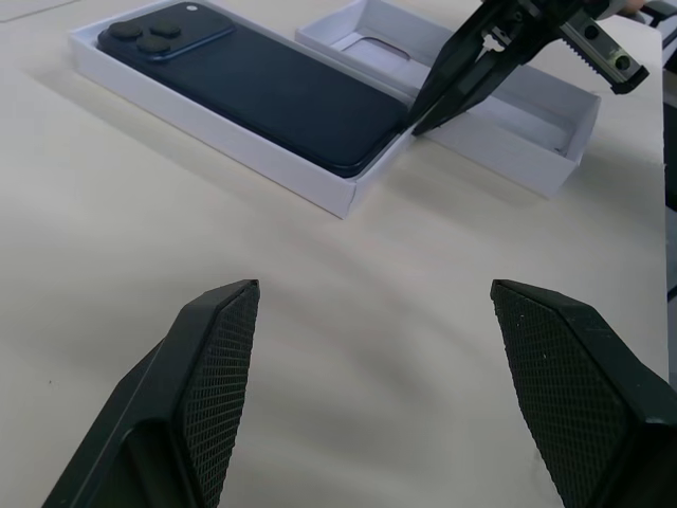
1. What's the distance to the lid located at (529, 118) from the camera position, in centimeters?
about 28.1 cm
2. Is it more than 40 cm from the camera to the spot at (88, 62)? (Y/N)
N
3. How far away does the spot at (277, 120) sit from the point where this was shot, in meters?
about 0.201 m
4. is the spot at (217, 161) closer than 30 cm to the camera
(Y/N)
Y
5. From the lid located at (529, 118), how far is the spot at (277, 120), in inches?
about 7.1 in
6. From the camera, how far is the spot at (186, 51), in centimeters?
about 22.0 cm
